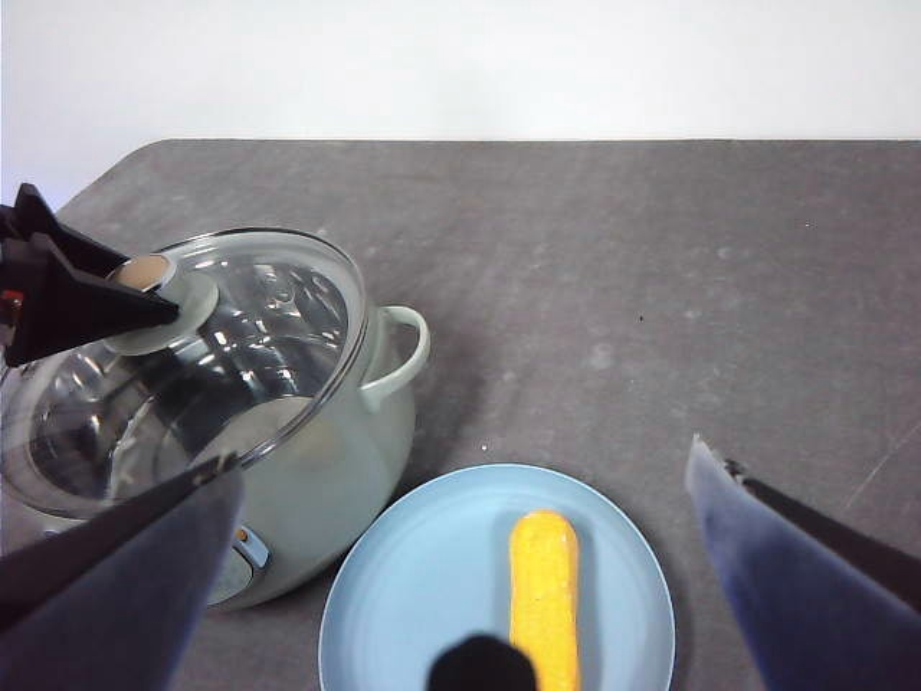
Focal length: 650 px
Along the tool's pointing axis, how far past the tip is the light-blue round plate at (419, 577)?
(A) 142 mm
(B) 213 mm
B
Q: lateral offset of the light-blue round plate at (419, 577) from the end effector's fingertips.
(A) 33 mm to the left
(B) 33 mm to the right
A
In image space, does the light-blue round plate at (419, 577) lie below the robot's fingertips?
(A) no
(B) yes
B
